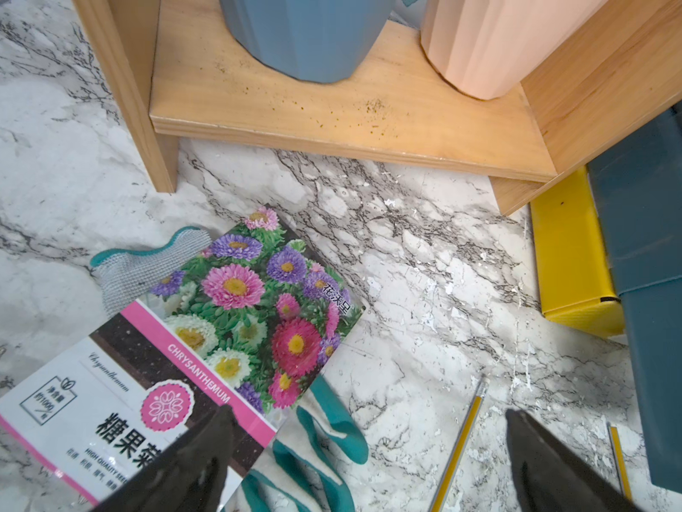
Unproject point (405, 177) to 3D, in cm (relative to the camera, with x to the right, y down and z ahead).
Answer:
(7.2, -8.0, 31.0)

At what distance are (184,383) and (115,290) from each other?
0.213ft

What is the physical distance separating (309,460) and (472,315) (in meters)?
0.19

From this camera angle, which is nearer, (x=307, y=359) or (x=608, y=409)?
(x=307, y=359)

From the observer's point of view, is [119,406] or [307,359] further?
[307,359]

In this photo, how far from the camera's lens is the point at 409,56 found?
10.26 inches

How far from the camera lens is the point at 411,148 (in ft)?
0.72

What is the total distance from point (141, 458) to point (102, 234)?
0.445ft

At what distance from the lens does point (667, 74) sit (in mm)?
193

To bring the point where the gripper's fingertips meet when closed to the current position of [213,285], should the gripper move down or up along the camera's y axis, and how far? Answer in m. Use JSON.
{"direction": "up", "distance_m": 0.034}

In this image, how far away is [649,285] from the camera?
20.6cm

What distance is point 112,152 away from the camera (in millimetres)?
231

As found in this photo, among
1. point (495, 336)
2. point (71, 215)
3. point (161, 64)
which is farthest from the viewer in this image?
point (495, 336)

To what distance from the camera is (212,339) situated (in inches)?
7.16

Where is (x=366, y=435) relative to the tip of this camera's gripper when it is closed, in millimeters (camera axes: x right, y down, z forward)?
(11, 71, 113)

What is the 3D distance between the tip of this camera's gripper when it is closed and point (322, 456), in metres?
0.11

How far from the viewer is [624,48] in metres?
0.22

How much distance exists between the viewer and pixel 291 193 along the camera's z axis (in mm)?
262

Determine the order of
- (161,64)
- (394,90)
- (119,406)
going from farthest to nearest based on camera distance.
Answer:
(394,90) > (161,64) > (119,406)

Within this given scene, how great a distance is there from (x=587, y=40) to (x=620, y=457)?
14.79 inches

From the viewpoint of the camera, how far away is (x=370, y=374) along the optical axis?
0.734 feet

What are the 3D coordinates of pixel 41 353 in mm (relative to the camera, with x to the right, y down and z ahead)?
(-168, 52, 178)

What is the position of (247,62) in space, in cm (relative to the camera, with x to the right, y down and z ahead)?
(-6.1, -12.1, 20.2)

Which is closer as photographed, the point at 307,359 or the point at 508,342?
the point at 307,359

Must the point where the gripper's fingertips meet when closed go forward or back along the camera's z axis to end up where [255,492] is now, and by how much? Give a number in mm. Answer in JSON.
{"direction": "forward", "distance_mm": 73}

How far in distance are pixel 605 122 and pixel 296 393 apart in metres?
0.33

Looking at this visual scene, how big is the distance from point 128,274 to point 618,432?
45.1cm
